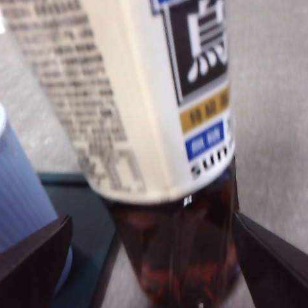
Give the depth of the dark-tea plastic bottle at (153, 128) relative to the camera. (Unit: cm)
It's about 8.3 centimeters away.

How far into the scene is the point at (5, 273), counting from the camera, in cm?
Close to 7.7 centimeters.

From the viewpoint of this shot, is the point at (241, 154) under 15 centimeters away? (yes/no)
No

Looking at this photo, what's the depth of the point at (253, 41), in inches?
The point at (253, 41) sits about 15.2 inches away.

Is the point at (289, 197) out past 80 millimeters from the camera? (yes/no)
Yes

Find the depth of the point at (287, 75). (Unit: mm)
Roughly 311 millimeters.

